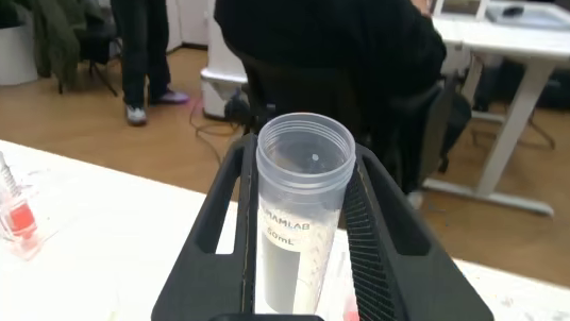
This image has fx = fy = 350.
From the camera's viewpoint, the closer of the point at 521,227 and the point at 378,13 is the point at 378,13.
From the camera's viewpoint, the closer of the point at 253,103 and the point at 277,48 is the point at 277,48.
From the camera's viewpoint, the closer of the point at 428,190 and the point at 32,114 is the point at 428,190.
The distance between the lens and the point at 269,44 is 811 millimeters.
